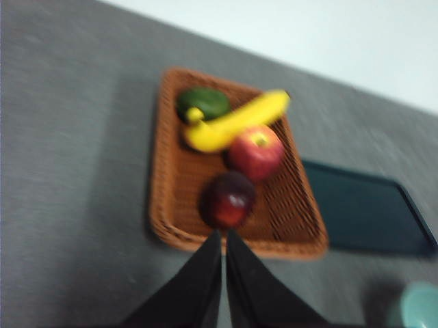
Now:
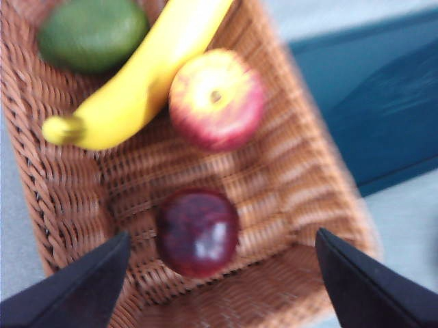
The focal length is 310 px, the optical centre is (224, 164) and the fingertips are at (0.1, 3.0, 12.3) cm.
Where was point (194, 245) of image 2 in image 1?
[229, 195]
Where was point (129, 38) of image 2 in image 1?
[220, 110]
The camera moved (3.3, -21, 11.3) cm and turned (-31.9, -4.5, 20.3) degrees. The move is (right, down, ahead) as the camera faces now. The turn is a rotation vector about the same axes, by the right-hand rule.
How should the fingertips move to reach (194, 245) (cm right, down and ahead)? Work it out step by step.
In image 1: (229, 195)
Lens distortion: small
Without the rotation = (229, 195) rotated by (31.9, 4.5, -20.3) degrees = (234, 6)
Disparity in y = 6 - 245 = -239 px
Pixels from centre = 6 - 164 = -158 px
Depth = (focal length * move down - pixels from centre * move ahead) / disparity = (310 * (-21) - (-158) * 11.3) / (-239) = (-6510 - (-1785.4)) / (-239) = -4724.6 / (-239) = 19.8 cm
Right of the camera = (x - centre x) * depth / focal length = (194 - 224) * 19.8 / 310 = -1.9 cm
Down from the camera = (y - centre y) * depth / focal length = (245 - 164) * 19.8 / 310 = 5.2 cm
Offset = (right, down, depth) - fingertips = (-1.9, 5.2, 19.8) - (0.1, 3.0, 12.3) = (-2.0, 2.2, 7.5) cm
Is that point where the fingertips would close? no
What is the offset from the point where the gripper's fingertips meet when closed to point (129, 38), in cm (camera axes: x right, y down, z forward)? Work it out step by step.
In image 1: (220, 110)
Lens distortion: small
Without the rotation = (220, 110) rotated by (31.9, 4.5, -20.3) degrees = (185, -106)
Disparity in y = -106 - 38 = -144 px
Pixels from centre = -106 - 164 = -270 px
Depth = (focal length * move down - pixels from centre * move ahead) / disparity = (310 * (-21) - (-270) * 11.3) / (-144) = (-6510 - (-3051)) / (-144) = -3459 / (-144) = 24.0 cm
Right of the camera = (x - centre x) * depth / focal length = (129 - 224) * 24.0 / 310 = -7.4 cm
Down from the camera = (y - centre y) * depth / focal length = (38 - 164) * 24.0 / 310 = -9.8 cm
Offset = (right, down, depth) - fingertips = (-7.4, -9.8, 24.0) - (0.1, 3.0, 12.3) = (-7.5, -12.8, 11.7) cm
Is that point where the fingertips would close? no
